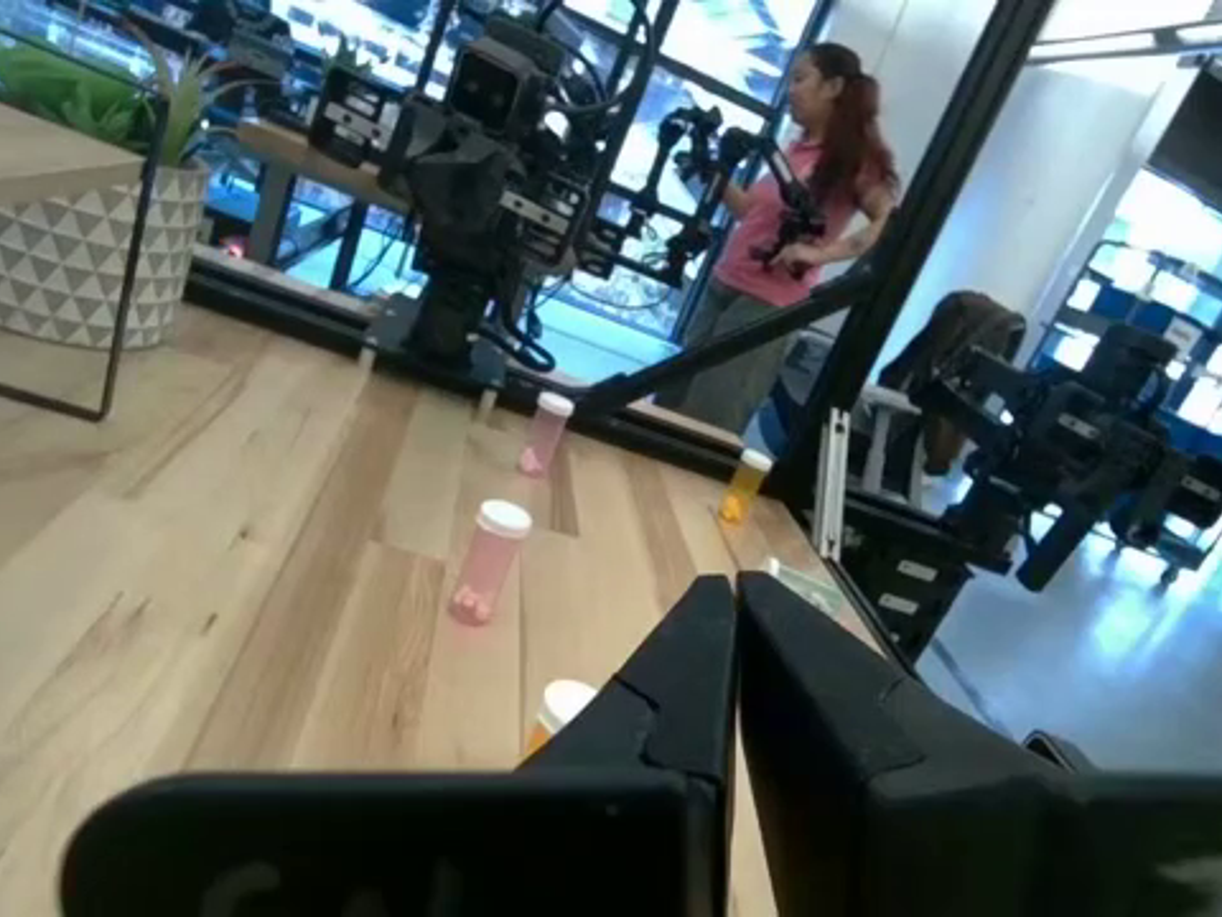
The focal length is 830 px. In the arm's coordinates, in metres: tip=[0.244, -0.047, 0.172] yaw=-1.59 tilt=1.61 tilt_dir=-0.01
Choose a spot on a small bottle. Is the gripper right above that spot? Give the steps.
Small bottle: at (502, 518)
Going straight down, the gripper lands: below the picture
Gap right in the picture ≈ -0.040 m
Gap up in the picture ≈ 0.284 m
Picture right, in the arm's axes = (cos(yaw), sin(yaw)) = (cos(-1.59), sin(-1.59)) = (-0.019, -1.000)
Picture up, in the arm's axes = (-sin(yaw), cos(yaw)) = (1.000, -0.019)
Move = gap right × picture right + gap up × picture up = -0.040 × (-0.019, -1.000) + 0.284 × (1.000, -0.019) = (0.285, 0.035) m
New position = tip + move = (0.244, -0.047) + (0.285, 0.035) = (0.529, -0.012) m
Length of the move = √(0.285² + 0.035²) = 0.287 m
Lined up (within 0.02 m)? 0.287 ≥ 0.02, so no
